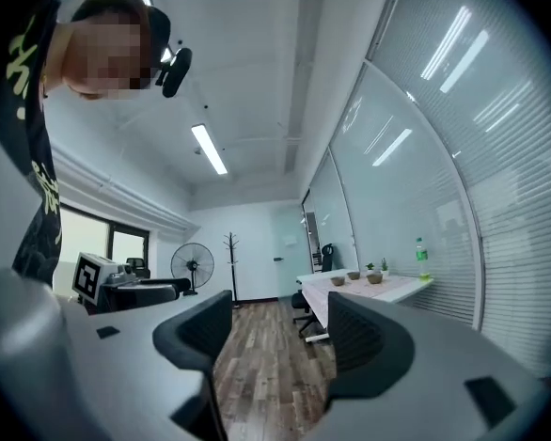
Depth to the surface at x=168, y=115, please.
I'd estimate 172.6 cm.
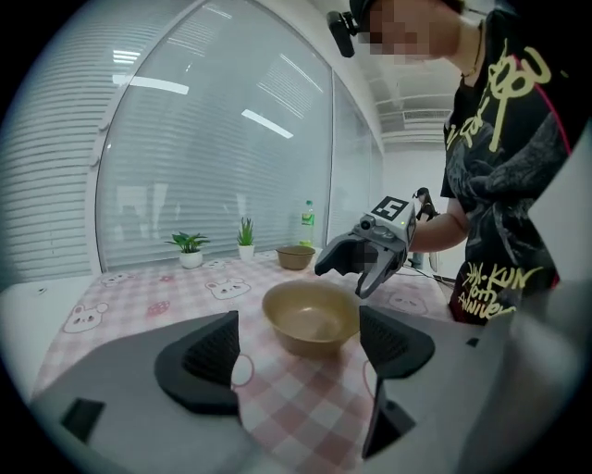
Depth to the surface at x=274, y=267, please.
I'd estimate 39.9 cm.
